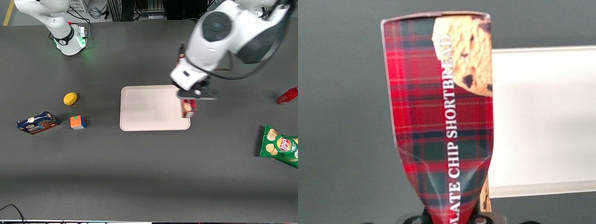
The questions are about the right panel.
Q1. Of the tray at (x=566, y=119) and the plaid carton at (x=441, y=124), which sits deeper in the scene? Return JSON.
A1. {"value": "tray"}

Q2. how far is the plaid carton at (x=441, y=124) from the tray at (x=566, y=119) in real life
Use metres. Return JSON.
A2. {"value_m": 0.442}

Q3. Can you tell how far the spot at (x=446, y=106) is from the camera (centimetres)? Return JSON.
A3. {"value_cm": 11.1}

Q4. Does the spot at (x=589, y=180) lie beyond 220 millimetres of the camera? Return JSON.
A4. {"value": true}

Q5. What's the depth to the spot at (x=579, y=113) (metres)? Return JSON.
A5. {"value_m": 0.493}

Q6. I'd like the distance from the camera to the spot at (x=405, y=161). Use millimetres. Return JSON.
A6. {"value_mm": 117}

